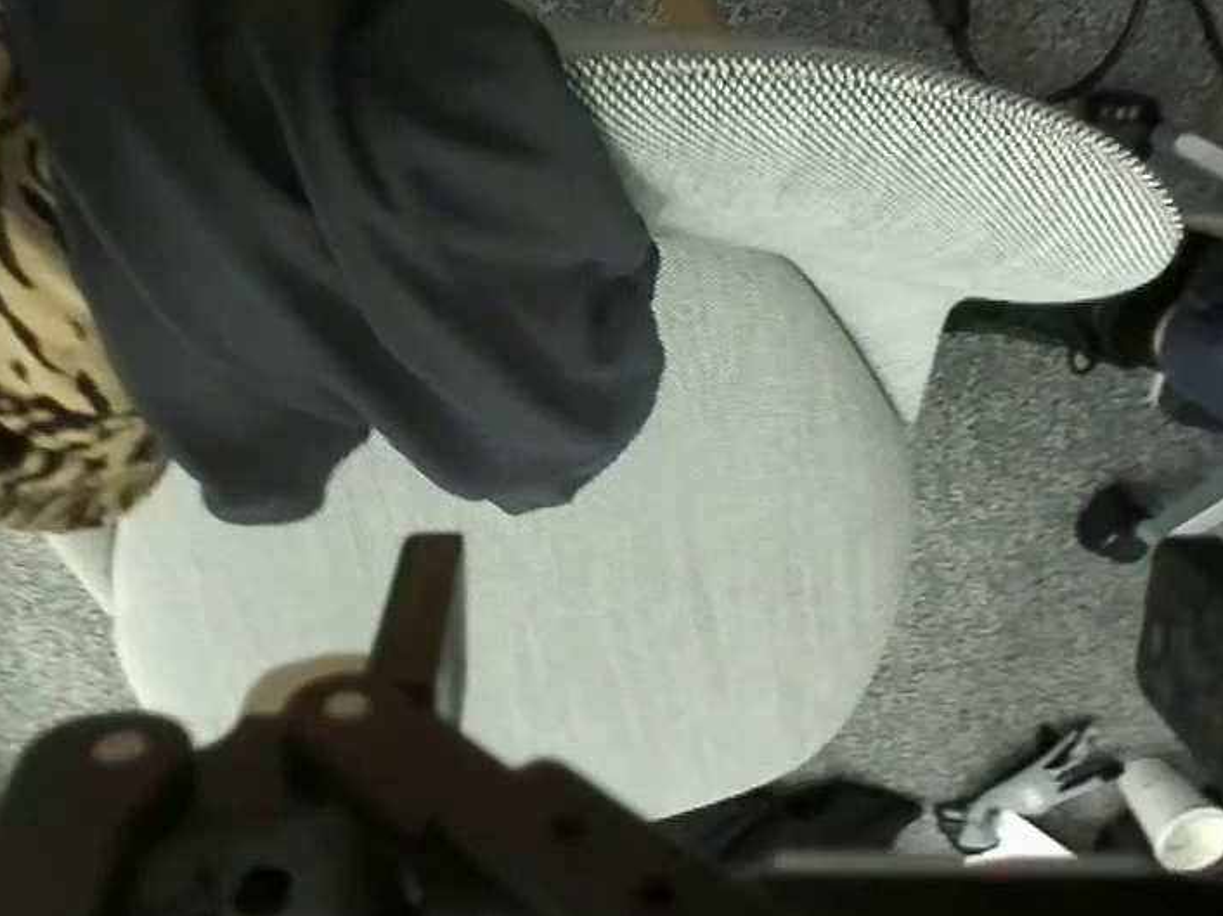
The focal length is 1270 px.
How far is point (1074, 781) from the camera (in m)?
1.425
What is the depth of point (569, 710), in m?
0.722
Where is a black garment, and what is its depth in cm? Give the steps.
Pixel: (361, 251)
Edges: (70, 258), (541, 28)
Apparent span = √((541 − 70)² + (258 − 28)²) = 524 px
Real span ≈ 10.5 cm
Depth = focal length × real span ÷ apparent span = 1270 × 10.5 ÷ 524 = 25.4 cm
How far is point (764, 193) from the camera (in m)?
0.324
